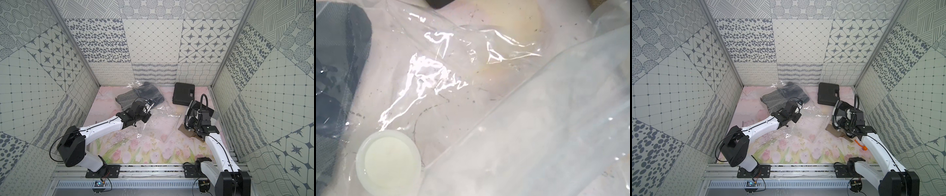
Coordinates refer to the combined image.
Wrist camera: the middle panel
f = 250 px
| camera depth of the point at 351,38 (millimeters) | 253 |
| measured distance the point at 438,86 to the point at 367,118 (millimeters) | 84 |
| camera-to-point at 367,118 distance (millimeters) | 250 |
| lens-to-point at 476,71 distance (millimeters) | 293 |
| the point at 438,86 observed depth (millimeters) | 279 |
